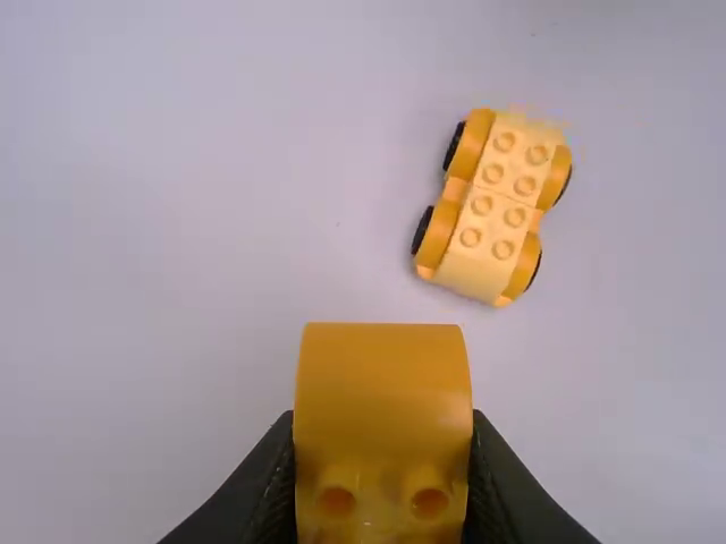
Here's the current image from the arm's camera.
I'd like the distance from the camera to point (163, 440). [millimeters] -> roughly 236 millimeters
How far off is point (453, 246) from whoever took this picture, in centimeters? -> roughly 20.4 centimeters
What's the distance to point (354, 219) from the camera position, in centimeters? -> roughly 24.4 centimeters
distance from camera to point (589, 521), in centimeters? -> roughly 23.4 centimeters
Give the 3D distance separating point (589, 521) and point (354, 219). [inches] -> roughly 8.1 inches
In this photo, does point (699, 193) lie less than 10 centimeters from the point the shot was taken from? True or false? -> false
